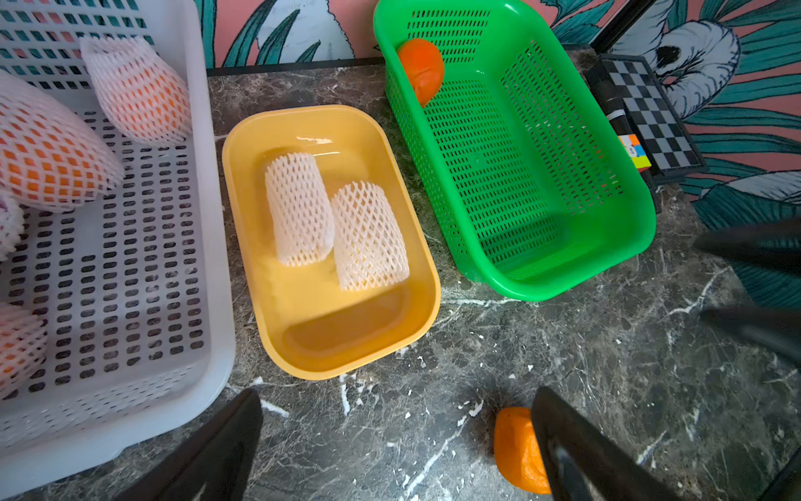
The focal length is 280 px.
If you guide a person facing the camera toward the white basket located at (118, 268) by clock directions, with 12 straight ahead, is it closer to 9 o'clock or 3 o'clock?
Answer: 3 o'clock
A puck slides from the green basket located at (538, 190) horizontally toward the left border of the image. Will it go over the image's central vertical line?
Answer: yes
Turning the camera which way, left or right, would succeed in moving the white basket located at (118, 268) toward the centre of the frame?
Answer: left
